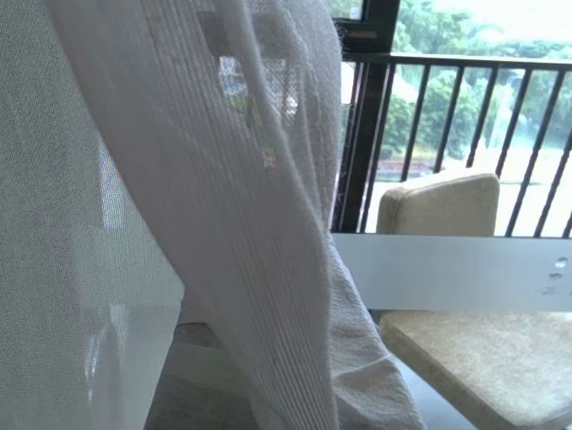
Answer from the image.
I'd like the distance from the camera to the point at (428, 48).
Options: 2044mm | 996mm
2044mm
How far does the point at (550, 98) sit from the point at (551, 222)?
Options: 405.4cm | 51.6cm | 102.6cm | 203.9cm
51.6cm
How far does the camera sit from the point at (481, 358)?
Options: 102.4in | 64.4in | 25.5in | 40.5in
64.4in
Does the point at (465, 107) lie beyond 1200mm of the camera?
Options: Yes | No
Yes
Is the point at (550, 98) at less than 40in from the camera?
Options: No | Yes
No
